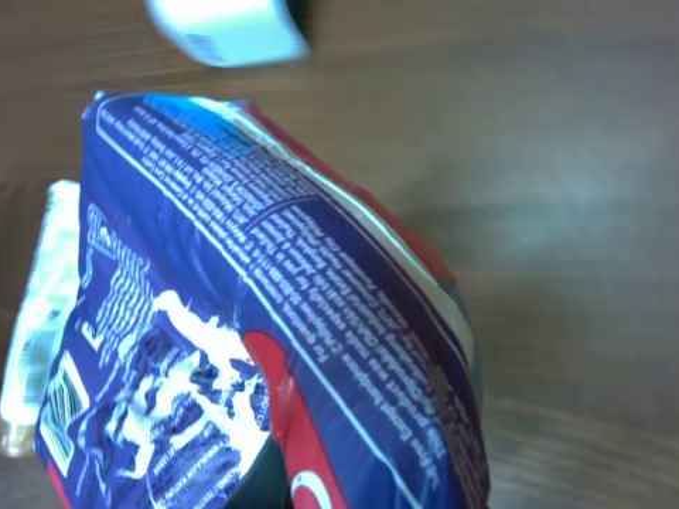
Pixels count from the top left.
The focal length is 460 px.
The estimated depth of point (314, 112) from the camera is 326 mm.
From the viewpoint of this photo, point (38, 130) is 439 mm away.
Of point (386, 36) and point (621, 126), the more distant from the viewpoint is point (386, 36).
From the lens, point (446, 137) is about 289 mm away.
